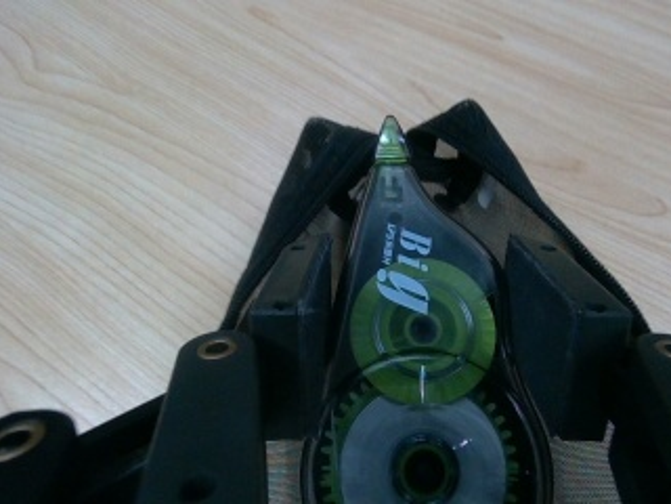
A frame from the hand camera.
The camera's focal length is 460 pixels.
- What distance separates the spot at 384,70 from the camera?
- around 25.0 cm
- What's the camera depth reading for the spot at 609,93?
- around 22.7 cm
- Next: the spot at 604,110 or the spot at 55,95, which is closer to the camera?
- the spot at 604,110
